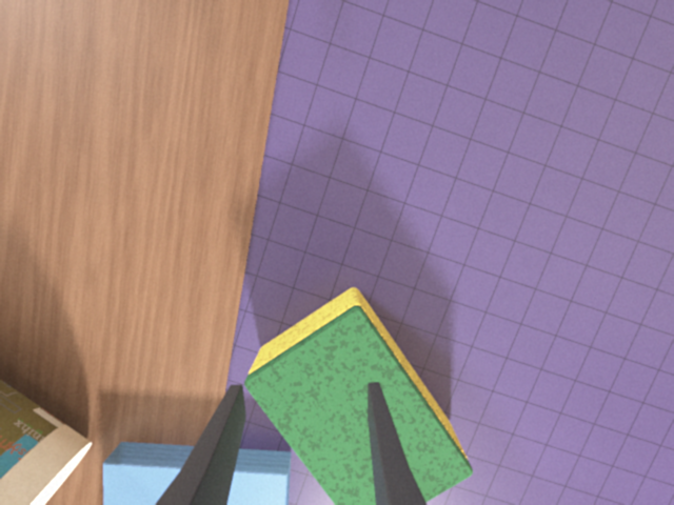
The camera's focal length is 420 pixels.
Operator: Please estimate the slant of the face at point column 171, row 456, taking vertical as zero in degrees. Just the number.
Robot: 0
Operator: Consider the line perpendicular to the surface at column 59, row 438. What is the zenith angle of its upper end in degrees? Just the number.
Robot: 79
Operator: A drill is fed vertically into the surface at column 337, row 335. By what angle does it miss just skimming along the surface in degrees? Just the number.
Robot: 90
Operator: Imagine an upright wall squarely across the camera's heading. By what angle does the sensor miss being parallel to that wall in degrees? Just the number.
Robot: 81
